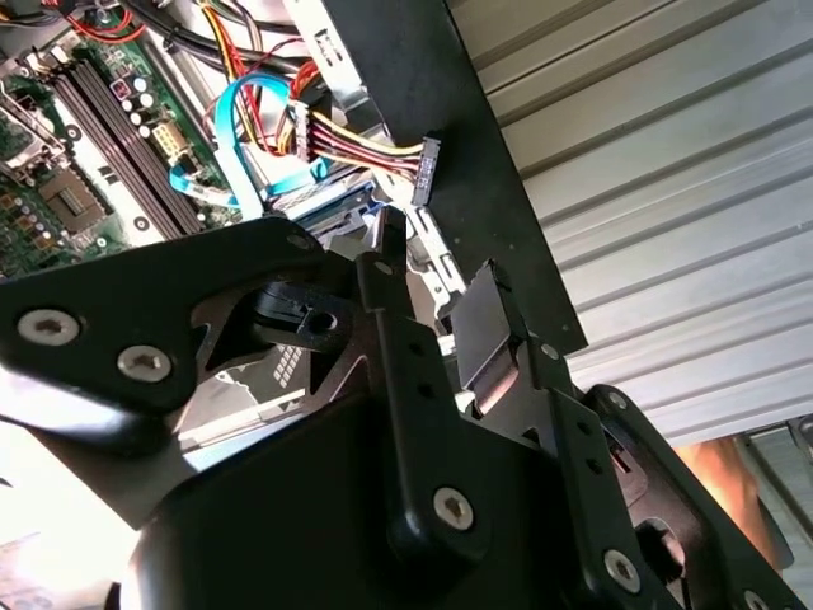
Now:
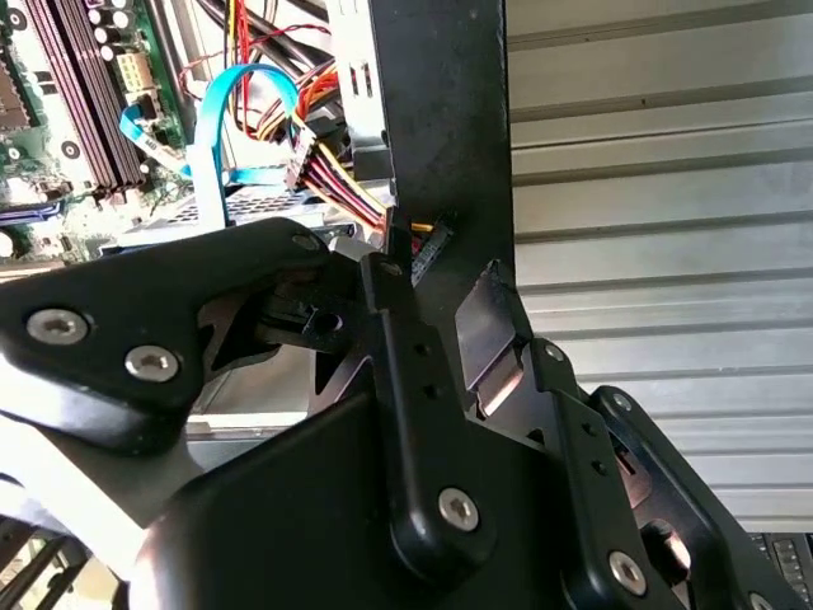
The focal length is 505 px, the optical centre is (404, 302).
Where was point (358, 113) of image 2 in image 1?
[338, 79]
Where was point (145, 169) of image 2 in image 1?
[202, 217]
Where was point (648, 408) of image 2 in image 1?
[735, 289]
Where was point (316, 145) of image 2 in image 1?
[311, 114]
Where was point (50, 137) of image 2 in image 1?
[123, 219]
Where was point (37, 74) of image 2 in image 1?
[100, 170]
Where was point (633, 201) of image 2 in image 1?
[642, 88]
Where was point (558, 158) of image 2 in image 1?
[554, 75]
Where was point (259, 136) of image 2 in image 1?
[281, 151]
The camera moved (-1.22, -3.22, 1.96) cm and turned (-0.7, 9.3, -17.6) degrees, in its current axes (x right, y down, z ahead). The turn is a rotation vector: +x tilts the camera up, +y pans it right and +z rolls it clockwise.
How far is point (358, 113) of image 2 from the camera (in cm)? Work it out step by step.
Same point in image 1: (338, 79)
Lens distortion: small
Without the rotation = (338, 79) rotated by (0.7, -9.3, 17.6) degrees = (328, 44)
Shift in y = 44 - 113 = -69 px
Pixels from centre = 44 - 302 = -258 px
Depth = (focal length · move down - pixels from centre · move ahead) / shift = (505 · (-3.22) - (-258) · 1.96) / (-69) = (-1626.1 - (-505.68)) / (-69) = -1120.42 / (-69) = 16.2 cm
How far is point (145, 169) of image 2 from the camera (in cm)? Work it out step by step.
Same point in image 1: (202, 217)
Lens distortion: small
Without the rotation = (202, 217) rotated by (0.7, -9.3, 17.6) degrees = (140, 129)
Shift in y = 129 - 169 = -40 px
Pixels from centre = 129 - 302 = -173 px
Depth = (focal length · move down - pixels from centre · move ahead) / shift = (505 · (-3.22) - (-173) · 1.96) / (-40) = (-1626.1 - (-339.08)) / (-40) = -1287.02 / (-40) = 32.2 cm
